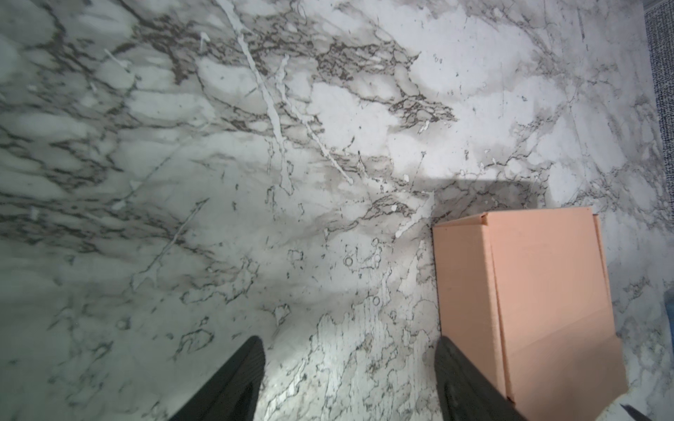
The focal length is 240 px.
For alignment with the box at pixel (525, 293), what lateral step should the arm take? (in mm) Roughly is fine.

Taken left-right from the claw, the box is located 104 millimetres right.

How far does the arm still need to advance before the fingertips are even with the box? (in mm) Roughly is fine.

The approach depth from the fingertips to the box is about 40 millimetres.

